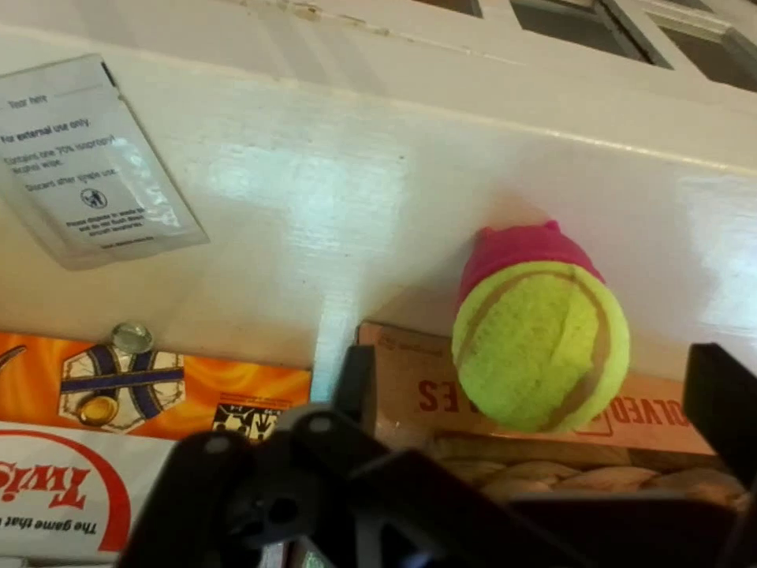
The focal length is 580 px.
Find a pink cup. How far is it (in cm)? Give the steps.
Pixel: (524, 248)
Endpoints: (464, 268), (582, 249)
Size in pixels = √((582 − 464)² + (268 − 249)²) = 120 px
Physical size ≈ 4.5 cm
Depth = focal length × physical size / size in pixels = 580 × 4.5 / 120 = 21.8 cm
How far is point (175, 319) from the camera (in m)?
0.267
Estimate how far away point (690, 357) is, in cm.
15.8
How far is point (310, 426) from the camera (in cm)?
11.4
